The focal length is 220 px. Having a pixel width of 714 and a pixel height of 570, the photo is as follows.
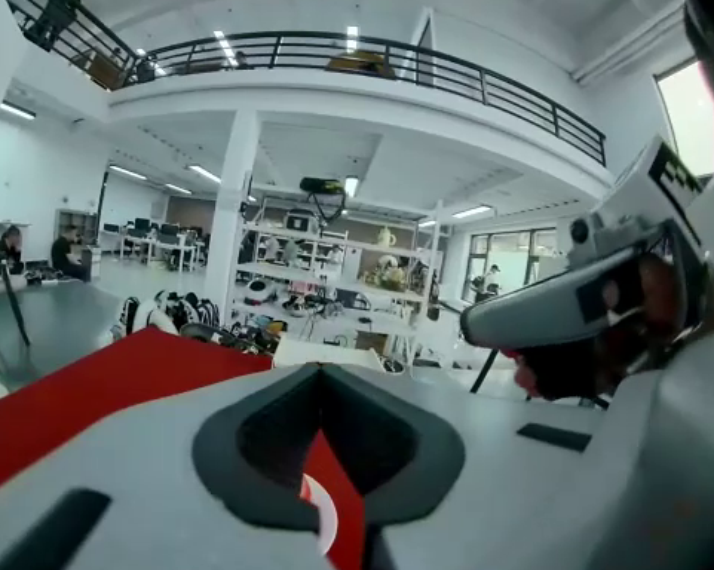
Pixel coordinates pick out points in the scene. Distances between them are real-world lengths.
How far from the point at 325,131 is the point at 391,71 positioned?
1.14m

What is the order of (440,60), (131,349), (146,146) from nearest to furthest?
(131,349) < (440,60) < (146,146)

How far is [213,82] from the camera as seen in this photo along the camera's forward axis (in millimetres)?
1482

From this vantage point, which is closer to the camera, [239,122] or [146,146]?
[239,122]

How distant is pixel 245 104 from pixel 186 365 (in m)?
2.49

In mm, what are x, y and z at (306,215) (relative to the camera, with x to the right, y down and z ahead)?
(-511, -710, 2182)

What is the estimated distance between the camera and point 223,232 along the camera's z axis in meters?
1.89

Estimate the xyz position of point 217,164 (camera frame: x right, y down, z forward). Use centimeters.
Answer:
(-304.4, -265.5, 388.7)

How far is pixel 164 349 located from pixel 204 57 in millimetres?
3886

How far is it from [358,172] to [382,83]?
7.490ft

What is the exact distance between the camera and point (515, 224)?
16.093 ft

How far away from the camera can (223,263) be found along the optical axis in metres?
1.94

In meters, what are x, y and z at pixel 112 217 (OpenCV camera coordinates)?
(-6.166, -1.533, 3.491)

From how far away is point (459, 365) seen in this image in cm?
290.2

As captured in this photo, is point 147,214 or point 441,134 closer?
point 441,134

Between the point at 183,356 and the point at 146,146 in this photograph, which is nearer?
the point at 183,356

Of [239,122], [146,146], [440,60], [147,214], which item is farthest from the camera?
[147,214]

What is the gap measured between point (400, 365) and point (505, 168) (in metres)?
3.07

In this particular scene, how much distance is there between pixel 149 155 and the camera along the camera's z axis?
120.05 inches

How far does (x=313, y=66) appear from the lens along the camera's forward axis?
1.81 metres

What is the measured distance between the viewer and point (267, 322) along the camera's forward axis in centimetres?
296.3

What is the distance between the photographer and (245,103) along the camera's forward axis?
65.19 inches

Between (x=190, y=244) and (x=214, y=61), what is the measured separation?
15.340 feet
